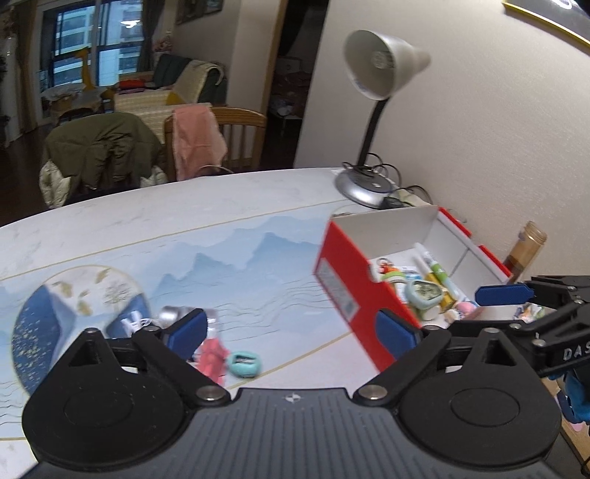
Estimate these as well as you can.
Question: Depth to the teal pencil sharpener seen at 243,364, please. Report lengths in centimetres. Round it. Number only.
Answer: 29

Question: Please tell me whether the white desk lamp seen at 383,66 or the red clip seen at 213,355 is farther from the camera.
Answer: white desk lamp

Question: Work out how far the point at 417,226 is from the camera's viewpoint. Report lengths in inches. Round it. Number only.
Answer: 20

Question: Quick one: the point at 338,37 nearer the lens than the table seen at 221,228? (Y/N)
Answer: N.

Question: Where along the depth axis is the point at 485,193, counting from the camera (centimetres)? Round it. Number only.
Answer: 61

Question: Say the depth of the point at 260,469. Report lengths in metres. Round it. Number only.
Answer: 0.04

